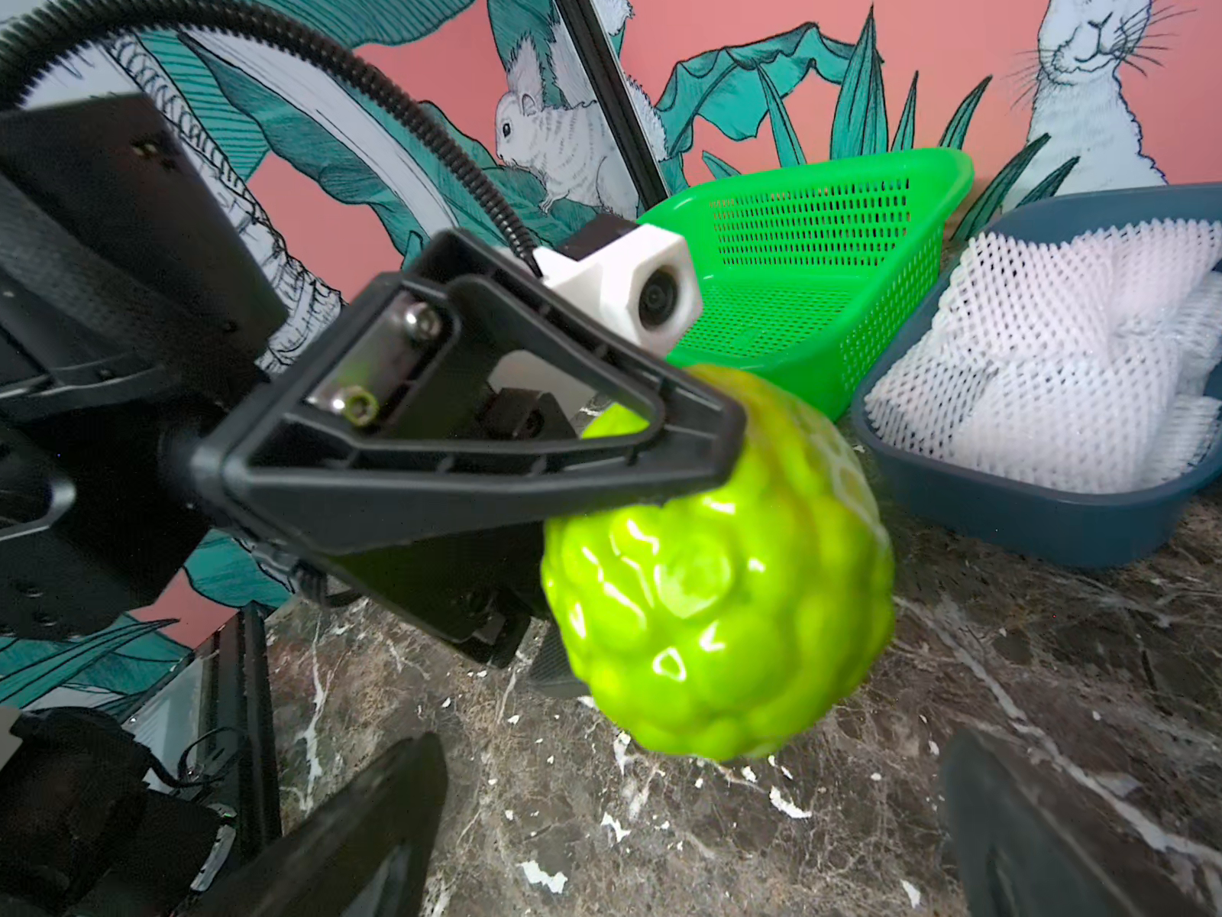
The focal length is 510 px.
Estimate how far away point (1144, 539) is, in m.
0.229
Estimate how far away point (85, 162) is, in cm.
11.5
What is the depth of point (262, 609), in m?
0.589
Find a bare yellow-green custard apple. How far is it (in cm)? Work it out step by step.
Position in the image: (720, 587)
Edges: (649, 506), (853, 691)
Span in the image = √((853 - 649)² + (691 - 506)²) = 275 px
Real span ≈ 4.7 cm
Depth = focal length × real span / span in the image = 510 × 4.7 / 275 = 8.7 cm
